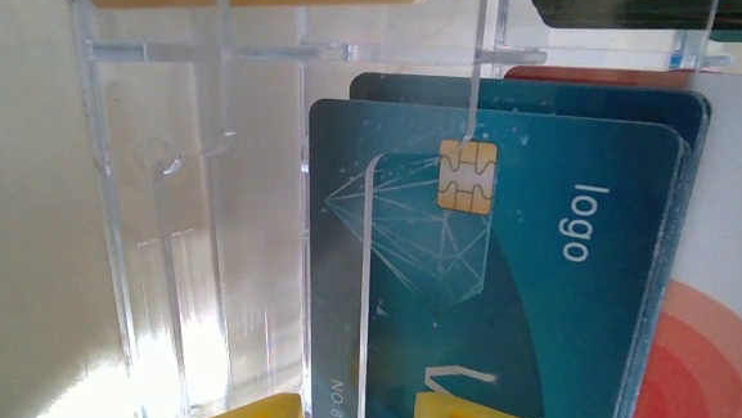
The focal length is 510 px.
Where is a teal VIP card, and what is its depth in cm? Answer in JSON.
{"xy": [482, 268], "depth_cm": 7.9}
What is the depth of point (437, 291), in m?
0.083
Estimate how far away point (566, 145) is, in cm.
6.9
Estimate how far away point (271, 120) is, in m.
0.109
